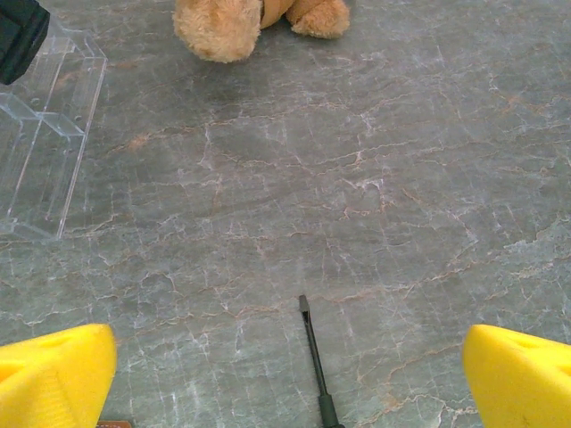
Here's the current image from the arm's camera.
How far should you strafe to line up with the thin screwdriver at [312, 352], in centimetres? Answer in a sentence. I need to move sideways to line up with the thin screwdriver at [312, 352], and the move is 1.6 cm right.
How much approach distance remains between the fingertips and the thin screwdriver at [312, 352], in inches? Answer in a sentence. Measured along the approach axis, the fingertips are short of the thin screwdriver at [312, 352] by 4.0 in.
